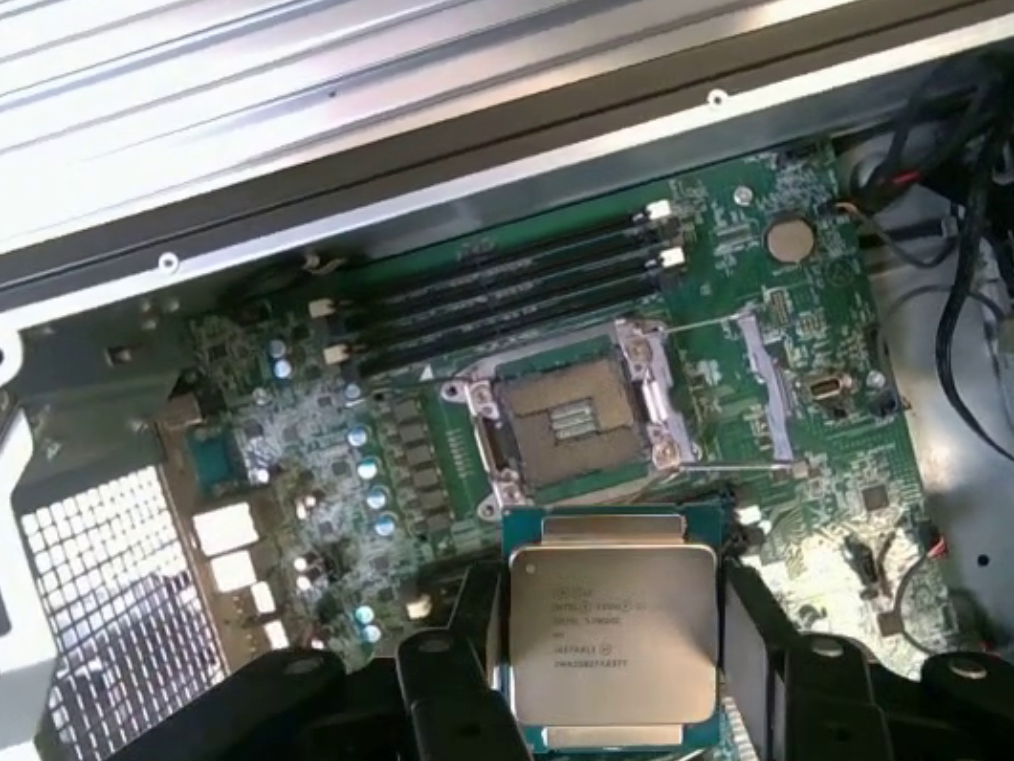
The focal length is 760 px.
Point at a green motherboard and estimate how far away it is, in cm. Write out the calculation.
Pixel: (657, 341)
Endpoints: (277, 554), (899, 398)
Size in the image = sqrt((899 - 277)**2 + (554 - 398)**2) = 641 px
Real size ~ 28.7 cm
Distance from the camera = focal length * real size / size in the image = 760 * 28.7 / 641 = 34.0 cm
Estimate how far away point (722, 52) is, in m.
0.178
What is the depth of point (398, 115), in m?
0.351
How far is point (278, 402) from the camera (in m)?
0.337
